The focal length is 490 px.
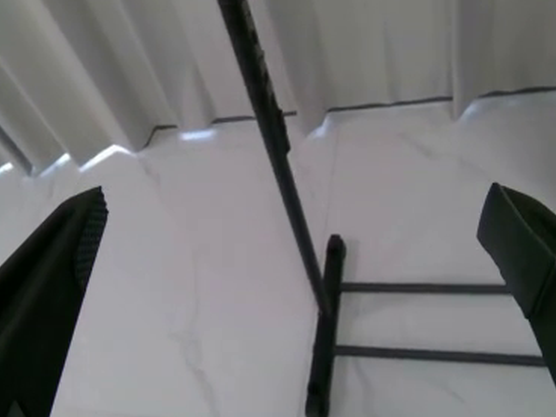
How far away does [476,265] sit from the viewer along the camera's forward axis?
1009 millimetres

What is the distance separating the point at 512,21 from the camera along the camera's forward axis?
1170mm

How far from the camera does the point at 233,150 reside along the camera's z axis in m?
1.427

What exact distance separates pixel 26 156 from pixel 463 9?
1345 millimetres

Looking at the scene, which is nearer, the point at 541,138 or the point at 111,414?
the point at 111,414

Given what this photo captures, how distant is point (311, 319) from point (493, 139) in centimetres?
64.0

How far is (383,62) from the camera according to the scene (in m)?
1.301

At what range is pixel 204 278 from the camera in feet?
3.755

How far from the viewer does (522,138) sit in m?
1.208

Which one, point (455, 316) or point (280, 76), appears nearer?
point (455, 316)

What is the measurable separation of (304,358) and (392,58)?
793 mm

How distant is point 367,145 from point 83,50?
812 mm

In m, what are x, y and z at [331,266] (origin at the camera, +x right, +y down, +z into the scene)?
(0.113, 0.124, 1.052)

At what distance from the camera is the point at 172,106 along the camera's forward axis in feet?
4.884

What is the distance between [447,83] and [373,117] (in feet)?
0.677

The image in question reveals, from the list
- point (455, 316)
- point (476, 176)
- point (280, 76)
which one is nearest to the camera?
point (455, 316)

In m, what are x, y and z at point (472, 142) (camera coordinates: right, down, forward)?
(0.479, -0.162, 1.238)

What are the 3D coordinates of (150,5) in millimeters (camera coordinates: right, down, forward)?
(-332, -529, 1270)

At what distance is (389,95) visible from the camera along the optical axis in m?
1.372

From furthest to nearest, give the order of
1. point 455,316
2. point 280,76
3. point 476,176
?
1. point 280,76
2. point 476,176
3. point 455,316

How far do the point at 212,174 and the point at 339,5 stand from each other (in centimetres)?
54.7

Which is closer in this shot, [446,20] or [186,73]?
[446,20]

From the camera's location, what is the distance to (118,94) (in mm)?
1441
